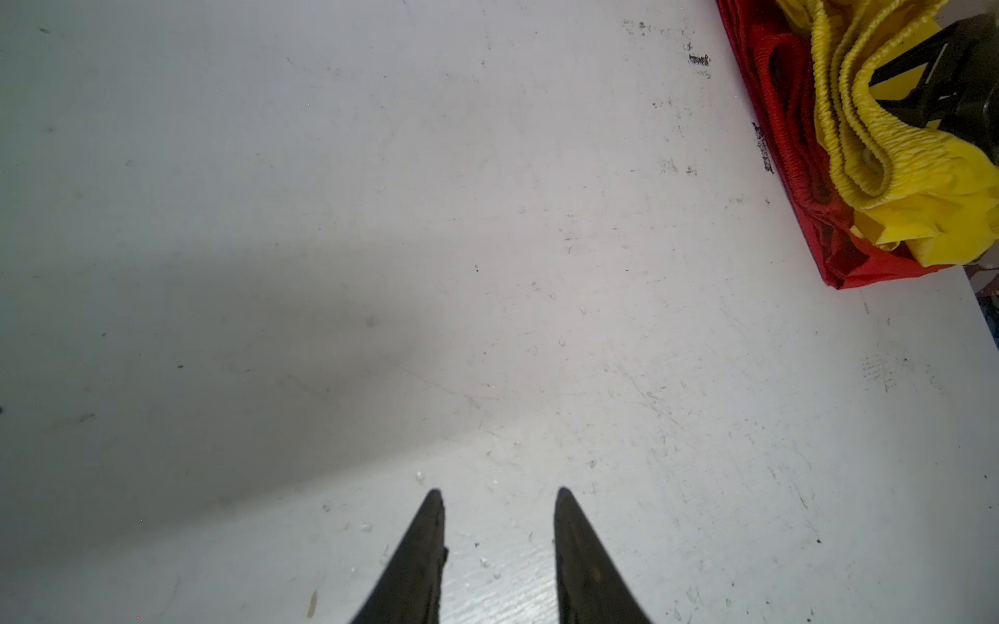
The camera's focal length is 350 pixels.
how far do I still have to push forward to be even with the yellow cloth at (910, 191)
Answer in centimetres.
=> 19 centimetres.
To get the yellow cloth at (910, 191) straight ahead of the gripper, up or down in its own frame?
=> Up.
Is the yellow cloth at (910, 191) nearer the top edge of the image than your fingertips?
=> Yes.
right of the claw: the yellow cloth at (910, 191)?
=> Yes.
